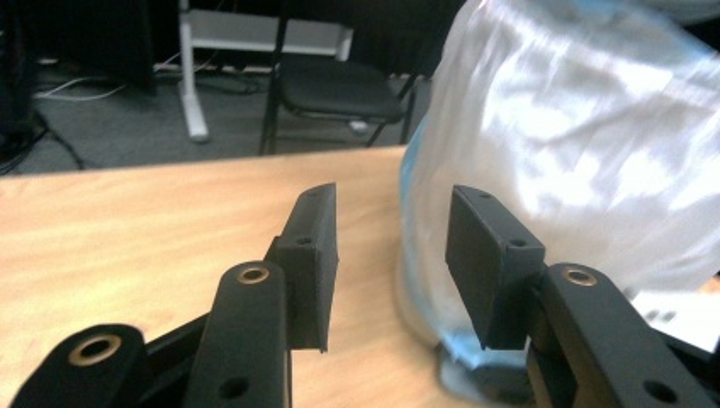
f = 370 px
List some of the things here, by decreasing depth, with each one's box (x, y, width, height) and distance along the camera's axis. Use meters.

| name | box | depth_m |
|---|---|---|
| white metal desk leg | [335, 26, 18, 35] | 1.881 |
| white metal desk leg | [178, 7, 31, 136] | 1.493 |
| black chair | [260, 0, 159, 155] | 1.079 |
| white plastic bag | [399, 0, 321, 367] | 0.158 |

